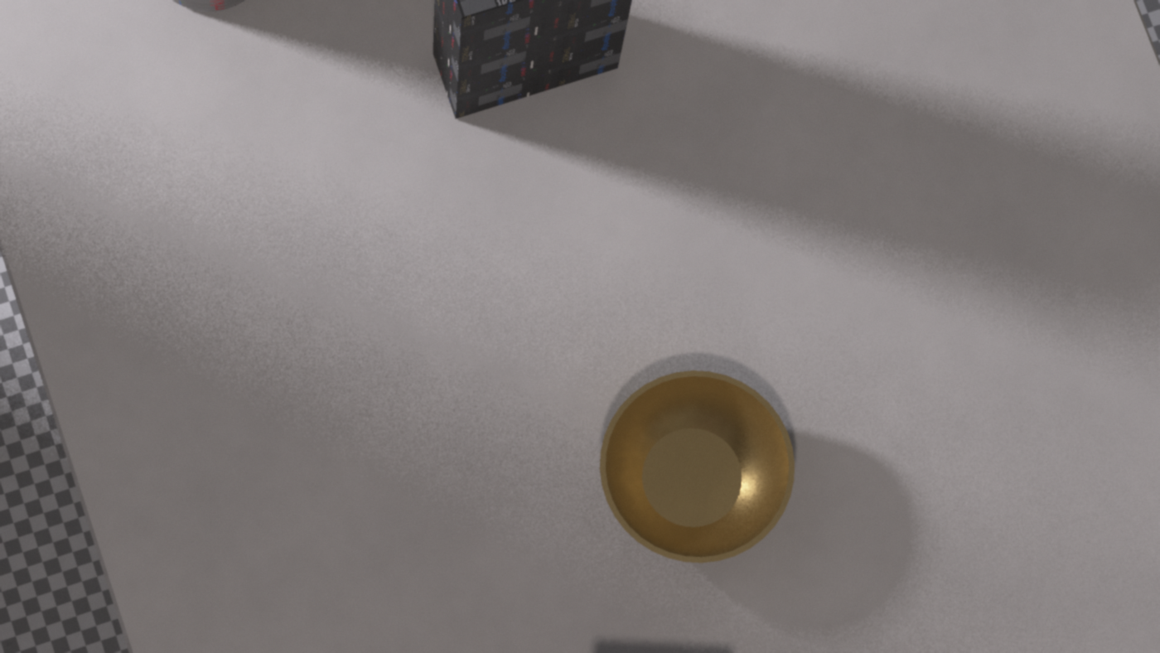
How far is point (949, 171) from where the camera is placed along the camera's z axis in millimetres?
1808

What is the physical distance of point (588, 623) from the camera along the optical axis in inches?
68.67

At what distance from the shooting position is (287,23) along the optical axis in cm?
180.8

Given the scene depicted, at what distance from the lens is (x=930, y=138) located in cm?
181.2

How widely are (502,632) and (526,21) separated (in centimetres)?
31.2

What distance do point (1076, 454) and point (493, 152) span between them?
1.124 ft

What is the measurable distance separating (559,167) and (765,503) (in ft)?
0.688

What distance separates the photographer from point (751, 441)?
1.757 metres

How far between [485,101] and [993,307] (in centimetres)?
28.7

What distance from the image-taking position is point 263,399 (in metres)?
1.762

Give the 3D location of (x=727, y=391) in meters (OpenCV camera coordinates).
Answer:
(0.076, 0.033, 1.748)

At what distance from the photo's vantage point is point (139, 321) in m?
1.767

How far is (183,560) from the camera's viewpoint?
5.711 feet

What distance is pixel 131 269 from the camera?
1773mm

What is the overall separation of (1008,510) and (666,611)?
18.5 centimetres

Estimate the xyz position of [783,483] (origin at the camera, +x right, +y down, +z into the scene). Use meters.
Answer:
(0.103, 0.080, 1.736)

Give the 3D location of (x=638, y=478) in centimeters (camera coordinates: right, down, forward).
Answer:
(3.0, 7.8, 175.7)

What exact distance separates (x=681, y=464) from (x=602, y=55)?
0.216 metres
